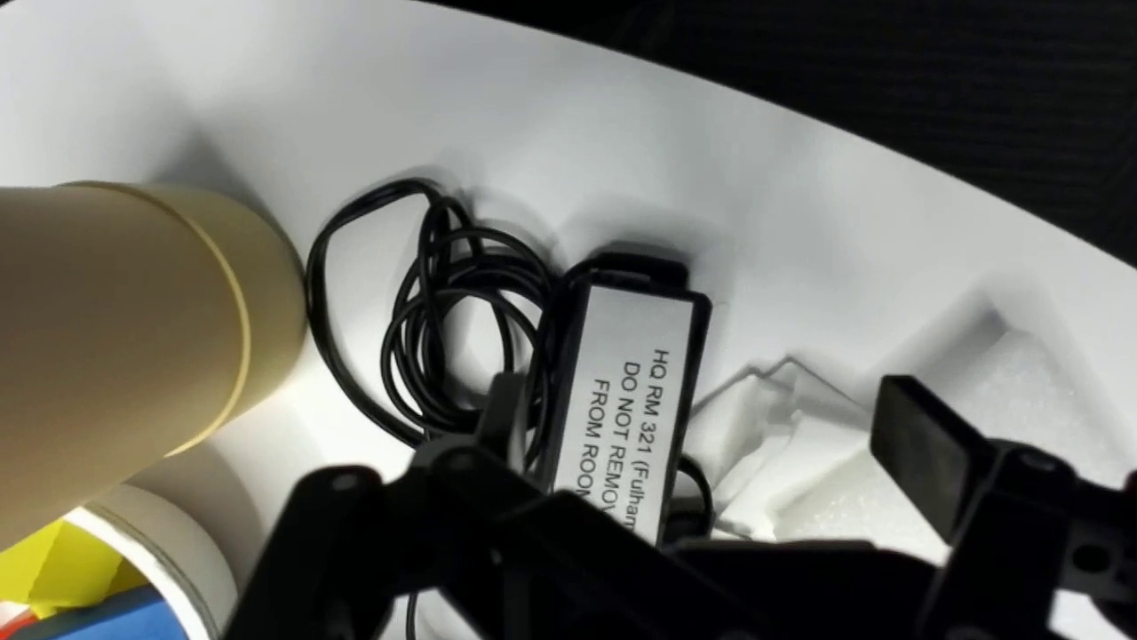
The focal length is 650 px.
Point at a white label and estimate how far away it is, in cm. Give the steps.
Position in the image: (625, 392)
Edge pixels: (569, 403), (675, 423)
Apparent span = √((675 - 569)² + (423 - 403)²) = 108 px
Actual span ≈ 4.1 cm
Distance = focal length × actual span / apparent span = 650 × 4.1 / 108 = 24.7 cm
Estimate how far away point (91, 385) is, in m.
0.159
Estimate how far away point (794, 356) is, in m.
0.259
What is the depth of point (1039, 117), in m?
0.765
